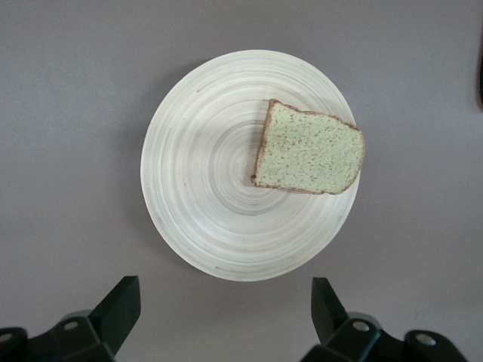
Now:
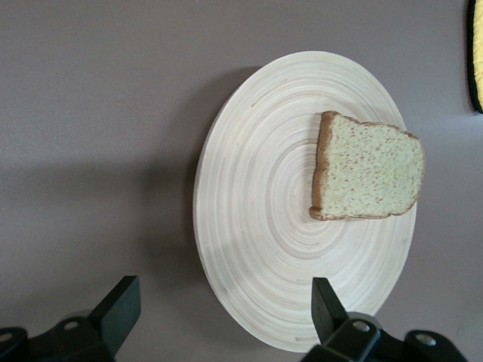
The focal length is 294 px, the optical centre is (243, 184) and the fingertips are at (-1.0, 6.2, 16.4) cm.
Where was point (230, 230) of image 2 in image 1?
[172, 180]
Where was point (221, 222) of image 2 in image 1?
[164, 173]
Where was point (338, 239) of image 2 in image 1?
[276, 205]
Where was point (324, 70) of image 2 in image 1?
[270, 65]
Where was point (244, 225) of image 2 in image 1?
[186, 179]
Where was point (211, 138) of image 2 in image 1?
[157, 113]
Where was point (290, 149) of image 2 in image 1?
[237, 127]
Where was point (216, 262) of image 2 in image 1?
[155, 199]
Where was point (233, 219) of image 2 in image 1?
[176, 173]
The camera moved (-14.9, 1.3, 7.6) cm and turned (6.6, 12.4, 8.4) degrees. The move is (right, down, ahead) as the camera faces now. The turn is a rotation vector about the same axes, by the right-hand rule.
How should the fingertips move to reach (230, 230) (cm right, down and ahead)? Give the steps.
In image 1: (172, 180)
Lens distortion: small
Without the rotation = (172, 180) rotated by (-6.6, -12.4, -8.4) degrees = (102, 231)
Shift in x = 102 − 230 = -128 px
Pixels from centre = 102 − 243 = -141 px
Depth = (focal length × move right − pixels from centre × move ahead) / shift = (294 × (-14.9) − (-141) × 7.6) / (-128) = (-4380.6 − (-1071.6)) / (-128) = -3309 / (-128) = 25.9 cm
Right of the camera = (x − centre x) × depth / focal length = (230 − 243) × 25.9 / 294 = -1.1 cm
Down from the camera = (y − centre y) × depth / focal length = (230 − 184) × 25.9 / 294 = 4.1 cm
From the fingertips = (right, down, depth) − fingertips = (-1.1, 4.1, 25.9) − (-1.0, 6.2, 16.4) = (-0.1, -2.1, 9.5) cm
Would closing now pinch that exact spot? no
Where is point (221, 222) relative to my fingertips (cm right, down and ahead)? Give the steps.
In image 1: (164, 173)
Lens distortion: small
Without the rotation = (164, 173) rotated by (-6.6, -12.4, -8.4) degrees = (92, 225)
Shift in x = 92 − 221 = -129 px
Pixels from centre = 92 − 243 = -151 px
Depth = (focal length × move right − pixels from centre × move ahead) / shift = (294 × (-14.9) − (-151) × 7.6) / (-129) = (-4380.6 − (-1147.6)) / (-129) = -3233 / (-129) = 25.1 cm
Right of the camera = (x − centre x) × depth / focal length = (221 − 243) × 25.1 / 294 = -1.9 cm
Down from the camera = (y − centre y) × depth / focal length = (222 − 184) × 25.1 / 294 = 3.2 cm
From the fingertips = (right, down, depth) − fingertips = (-1.9, 3.2, 25.1) − (-1.0, 6.2, 16.4) = (-0.9, -3.0, 8.7) cm
Would closing now pinch that exact spot? no
